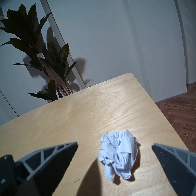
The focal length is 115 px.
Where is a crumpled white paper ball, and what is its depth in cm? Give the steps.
Location: (118, 154)
Edges: (98, 158), (137, 153)
Span in the image = √((137 - 98)² + (158 - 153)²) = 39 px
Real span ≈ 3.9 cm
Distance = focal length · real span / span in the image = 115 · 3.9 / 39 = 11.5 cm
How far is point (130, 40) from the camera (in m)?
1.282
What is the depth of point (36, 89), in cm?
150.3
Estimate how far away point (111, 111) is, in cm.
22.1
